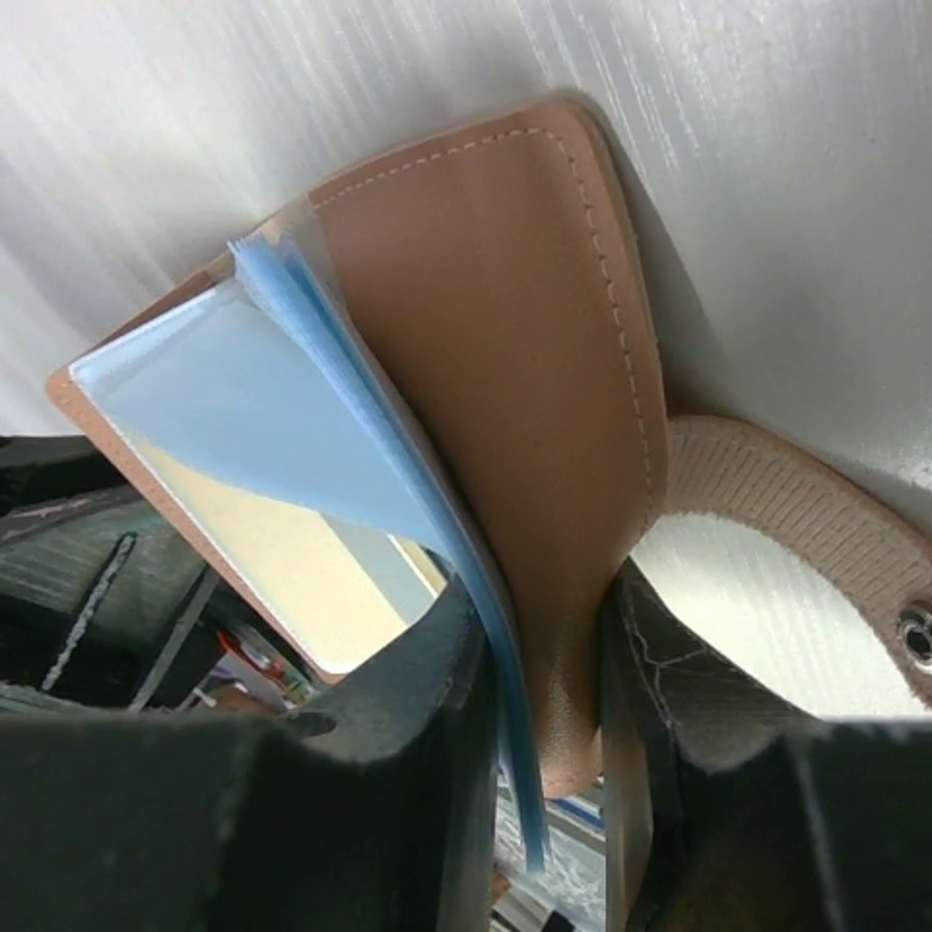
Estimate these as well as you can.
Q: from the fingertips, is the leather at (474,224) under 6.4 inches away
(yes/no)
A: yes
